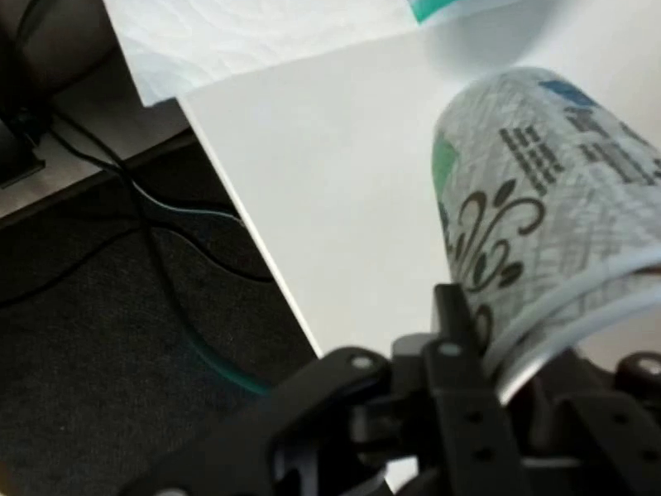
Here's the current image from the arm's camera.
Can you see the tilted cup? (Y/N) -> Y.
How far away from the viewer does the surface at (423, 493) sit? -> Approx. 8.7 centimeters.
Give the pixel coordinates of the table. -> (334, 202)
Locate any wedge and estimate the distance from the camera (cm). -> I can't tell, because I don't see any wedge.
